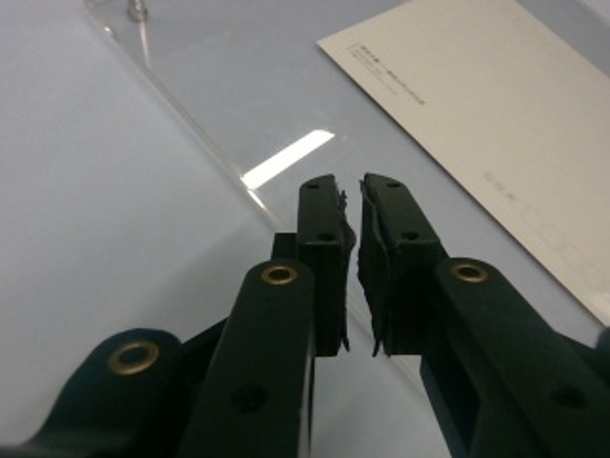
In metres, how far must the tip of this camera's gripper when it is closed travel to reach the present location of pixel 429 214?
0.05

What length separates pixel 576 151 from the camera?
18.6 centimetres

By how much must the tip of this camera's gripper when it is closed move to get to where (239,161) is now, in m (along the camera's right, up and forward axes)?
(-0.038, 0.030, 0.035)

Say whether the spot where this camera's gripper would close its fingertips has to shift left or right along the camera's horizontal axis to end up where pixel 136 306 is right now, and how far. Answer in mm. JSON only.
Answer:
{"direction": "left", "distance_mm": 63}

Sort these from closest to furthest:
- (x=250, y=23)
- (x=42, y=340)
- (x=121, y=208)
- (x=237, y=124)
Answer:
(x=42, y=340) < (x=121, y=208) < (x=237, y=124) < (x=250, y=23)

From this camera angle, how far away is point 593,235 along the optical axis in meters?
0.17

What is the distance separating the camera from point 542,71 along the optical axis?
0.21m

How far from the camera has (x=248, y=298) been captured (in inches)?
2.79

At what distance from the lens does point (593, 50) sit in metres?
0.23

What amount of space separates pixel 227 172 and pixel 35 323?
0.234 ft

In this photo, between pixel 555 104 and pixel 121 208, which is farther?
pixel 555 104

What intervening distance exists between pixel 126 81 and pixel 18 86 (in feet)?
0.11

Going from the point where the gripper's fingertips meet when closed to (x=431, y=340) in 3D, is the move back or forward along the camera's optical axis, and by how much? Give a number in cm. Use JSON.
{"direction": "back", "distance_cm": 3.2}

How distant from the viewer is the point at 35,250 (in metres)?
0.12

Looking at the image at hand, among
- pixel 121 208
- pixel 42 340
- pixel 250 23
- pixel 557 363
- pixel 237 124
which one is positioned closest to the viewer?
pixel 557 363

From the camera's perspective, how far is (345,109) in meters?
0.17

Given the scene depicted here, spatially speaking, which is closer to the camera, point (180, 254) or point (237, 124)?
point (180, 254)

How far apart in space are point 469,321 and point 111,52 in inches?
6.31

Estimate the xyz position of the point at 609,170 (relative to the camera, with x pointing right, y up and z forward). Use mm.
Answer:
(141, 27, 185)

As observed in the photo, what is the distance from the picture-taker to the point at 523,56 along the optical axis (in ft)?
0.70

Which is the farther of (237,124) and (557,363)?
(237,124)

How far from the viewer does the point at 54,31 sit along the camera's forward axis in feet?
0.52

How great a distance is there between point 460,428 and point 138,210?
10.9 cm

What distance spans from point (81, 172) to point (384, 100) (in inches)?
4.69

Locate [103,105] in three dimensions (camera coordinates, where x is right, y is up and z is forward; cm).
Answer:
(-7.1, 4.3, 14.7)

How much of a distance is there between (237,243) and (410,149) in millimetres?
81

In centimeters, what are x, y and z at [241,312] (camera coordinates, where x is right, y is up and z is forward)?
(-1.0, -1.3, 6.8)
